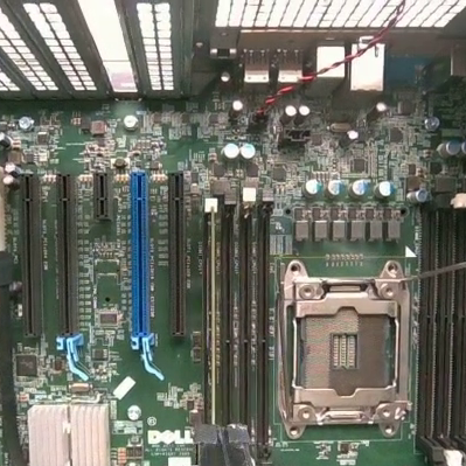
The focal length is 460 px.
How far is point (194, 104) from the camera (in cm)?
25.8
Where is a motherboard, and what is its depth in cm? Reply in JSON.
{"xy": [305, 341], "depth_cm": 26.3}
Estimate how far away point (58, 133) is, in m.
0.258
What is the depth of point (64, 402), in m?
0.265
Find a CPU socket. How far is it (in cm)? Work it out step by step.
Pixel: (341, 327)
Edges: (343, 278), (343, 424)
Apparent size = 424 - 278 = 146 px
Real size: about 8.4 cm
Depth = focal length * real size / apparent size = 460 * 8.4 / 146 = 26.5 cm
